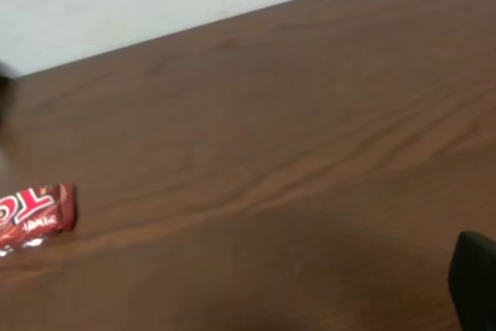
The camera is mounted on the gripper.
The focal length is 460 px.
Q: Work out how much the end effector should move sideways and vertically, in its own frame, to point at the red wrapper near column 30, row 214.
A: 13.7 cm to the left / 13.9 cm down
